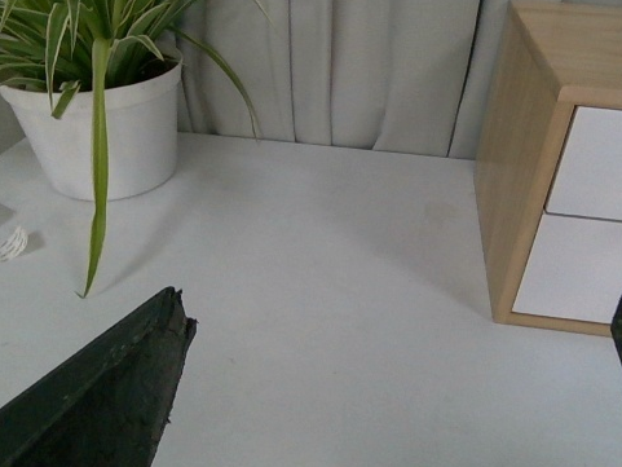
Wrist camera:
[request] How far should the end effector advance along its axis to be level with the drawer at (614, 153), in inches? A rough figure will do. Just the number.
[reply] 9
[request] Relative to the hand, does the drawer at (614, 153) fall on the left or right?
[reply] right
